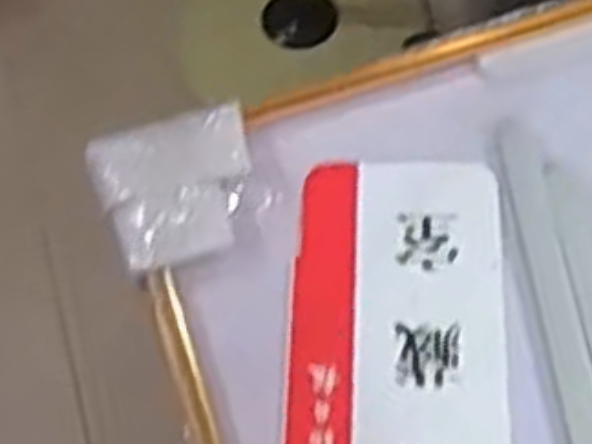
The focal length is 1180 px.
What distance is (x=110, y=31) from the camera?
2025 millimetres

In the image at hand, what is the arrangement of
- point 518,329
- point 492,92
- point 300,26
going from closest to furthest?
point 518,329
point 492,92
point 300,26

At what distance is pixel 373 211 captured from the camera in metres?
0.846

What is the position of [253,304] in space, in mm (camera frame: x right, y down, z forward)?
(-29, 56, 822)

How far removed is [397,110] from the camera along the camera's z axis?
35.08 inches

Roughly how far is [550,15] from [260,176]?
0.268 meters

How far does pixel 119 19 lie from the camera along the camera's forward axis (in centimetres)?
202.3

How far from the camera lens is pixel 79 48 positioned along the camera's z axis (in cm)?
203.8

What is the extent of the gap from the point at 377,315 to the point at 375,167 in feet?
0.383

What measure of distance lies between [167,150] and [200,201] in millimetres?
45

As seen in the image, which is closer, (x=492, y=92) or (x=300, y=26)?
(x=492, y=92)

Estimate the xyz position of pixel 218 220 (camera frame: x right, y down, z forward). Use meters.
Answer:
(-0.054, -0.002, 0.840)

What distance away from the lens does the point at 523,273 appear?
81.1cm

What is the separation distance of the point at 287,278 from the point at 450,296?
11.4cm

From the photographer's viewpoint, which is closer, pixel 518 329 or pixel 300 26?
pixel 518 329

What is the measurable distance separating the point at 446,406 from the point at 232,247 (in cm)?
18.6

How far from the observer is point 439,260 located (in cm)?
82.4

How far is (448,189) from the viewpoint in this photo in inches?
33.50

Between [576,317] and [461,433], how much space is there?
112mm

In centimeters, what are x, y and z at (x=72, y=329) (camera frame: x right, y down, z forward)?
(-32.9, 15.8, 179.2)

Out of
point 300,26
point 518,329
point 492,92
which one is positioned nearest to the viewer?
point 518,329

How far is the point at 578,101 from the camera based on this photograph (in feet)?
2.854
